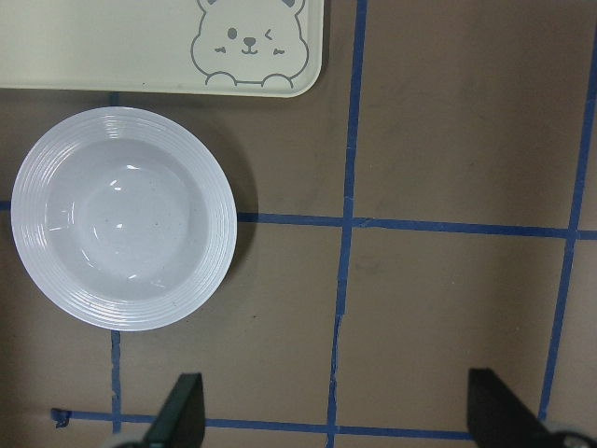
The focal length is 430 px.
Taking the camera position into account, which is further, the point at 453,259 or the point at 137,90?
the point at 453,259

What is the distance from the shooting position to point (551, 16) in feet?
1.38

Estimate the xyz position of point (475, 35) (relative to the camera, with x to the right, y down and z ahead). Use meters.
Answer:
(0.171, -0.185, 0.424)

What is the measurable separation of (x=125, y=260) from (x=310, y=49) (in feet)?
0.95

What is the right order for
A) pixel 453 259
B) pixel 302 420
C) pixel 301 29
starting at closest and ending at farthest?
1. pixel 301 29
2. pixel 453 259
3. pixel 302 420

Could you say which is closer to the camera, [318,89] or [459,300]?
[318,89]

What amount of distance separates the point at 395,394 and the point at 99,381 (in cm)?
33.3

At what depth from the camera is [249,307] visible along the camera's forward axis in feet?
1.54

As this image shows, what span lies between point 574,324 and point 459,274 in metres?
0.14

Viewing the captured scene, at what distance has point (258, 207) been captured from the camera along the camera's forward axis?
0.45m

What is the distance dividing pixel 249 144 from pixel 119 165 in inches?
5.21

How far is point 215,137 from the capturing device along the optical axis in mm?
443

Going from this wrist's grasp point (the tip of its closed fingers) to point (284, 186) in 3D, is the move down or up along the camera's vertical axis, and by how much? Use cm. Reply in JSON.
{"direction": "up", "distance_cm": 9.7}

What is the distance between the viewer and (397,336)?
47.4 cm

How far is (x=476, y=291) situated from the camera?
46.5 centimetres

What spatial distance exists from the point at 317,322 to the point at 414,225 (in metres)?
0.15

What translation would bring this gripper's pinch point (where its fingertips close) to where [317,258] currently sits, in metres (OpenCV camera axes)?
(0.006, -0.021, 0.301)

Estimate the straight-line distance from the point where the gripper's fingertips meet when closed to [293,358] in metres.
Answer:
0.33

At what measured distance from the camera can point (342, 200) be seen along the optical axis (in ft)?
1.48

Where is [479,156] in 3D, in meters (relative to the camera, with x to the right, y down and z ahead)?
(0.183, -0.069, 0.443)

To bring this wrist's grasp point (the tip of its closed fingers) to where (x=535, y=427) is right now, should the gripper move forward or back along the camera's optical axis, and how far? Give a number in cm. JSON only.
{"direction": "back", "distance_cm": 4.8}

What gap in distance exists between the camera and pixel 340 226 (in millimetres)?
456

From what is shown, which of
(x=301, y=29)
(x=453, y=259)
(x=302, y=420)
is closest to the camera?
(x=301, y=29)

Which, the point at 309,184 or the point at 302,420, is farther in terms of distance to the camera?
the point at 302,420

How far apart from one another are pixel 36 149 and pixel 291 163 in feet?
0.81

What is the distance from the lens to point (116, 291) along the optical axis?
0.45 meters

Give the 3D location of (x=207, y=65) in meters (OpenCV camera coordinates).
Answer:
(-0.092, -0.157, 0.430)
